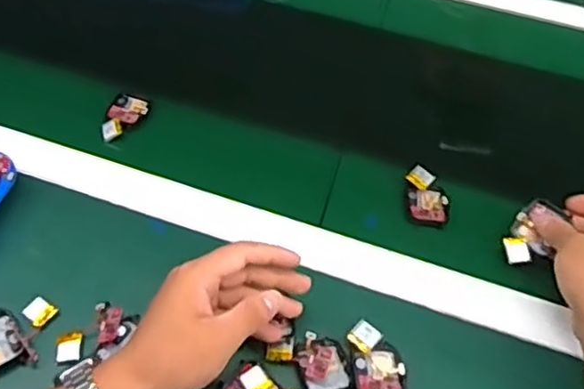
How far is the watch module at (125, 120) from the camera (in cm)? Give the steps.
Edges: (101, 134), (150, 101)
Physical size ≈ 5.9 cm
Size in the image = √((150 − 101)² + (134 − 101)²) = 59 px
Focal length ≈ 640 px
Distance from the camera = focal length × physical size ÷ size in the image = 640 × 5.9 ÷ 59 = 64.0 cm
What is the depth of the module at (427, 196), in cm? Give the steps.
Edges: (419, 164), (419, 225)
Physical size ≈ 5.5 cm
Size in the image = 225 − 164 = 61 px
Distance from the camera = focal length × physical size ÷ size in the image = 640 × 5.5 ÷ 61 = 57.7 cm
